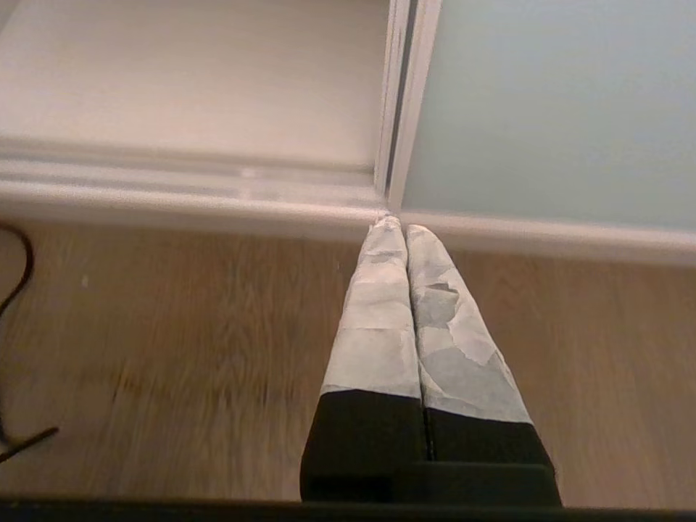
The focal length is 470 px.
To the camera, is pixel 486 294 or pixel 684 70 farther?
pixel 486 294

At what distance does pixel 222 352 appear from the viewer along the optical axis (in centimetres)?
72.9

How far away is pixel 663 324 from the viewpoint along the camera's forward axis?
0.780 meters

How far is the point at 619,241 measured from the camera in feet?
2.496

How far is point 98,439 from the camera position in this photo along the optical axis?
66.9cm

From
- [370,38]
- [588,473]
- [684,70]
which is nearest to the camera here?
[684,70]

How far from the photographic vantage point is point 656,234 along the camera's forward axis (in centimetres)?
75.0

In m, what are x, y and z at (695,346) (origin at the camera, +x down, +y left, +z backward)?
(0.144, -0.582, -0.763)

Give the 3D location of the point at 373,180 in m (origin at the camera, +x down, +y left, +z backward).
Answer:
(-0.135, -0.042, -0.788)

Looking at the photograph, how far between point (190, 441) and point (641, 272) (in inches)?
31.57

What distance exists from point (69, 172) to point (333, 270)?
46.7 centimetres

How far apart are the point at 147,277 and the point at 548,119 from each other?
643 millimetres

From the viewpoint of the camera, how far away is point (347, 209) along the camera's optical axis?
75.9 centimetres

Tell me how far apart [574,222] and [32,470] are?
87.8 cm

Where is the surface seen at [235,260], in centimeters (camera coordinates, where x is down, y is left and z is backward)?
(-0.1, 18.9, -79.6)

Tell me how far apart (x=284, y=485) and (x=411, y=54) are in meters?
0.573

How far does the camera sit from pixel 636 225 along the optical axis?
740 mm

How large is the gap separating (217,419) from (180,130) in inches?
19.13

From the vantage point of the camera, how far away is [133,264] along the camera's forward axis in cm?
78.7

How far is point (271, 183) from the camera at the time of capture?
2.561 ft

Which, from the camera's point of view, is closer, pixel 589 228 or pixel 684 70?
pixel 684 70

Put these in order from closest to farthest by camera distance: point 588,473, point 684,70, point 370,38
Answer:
point 684,70
point 588,473
point 370,38

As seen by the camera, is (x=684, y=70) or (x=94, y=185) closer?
(x=684, y=70)
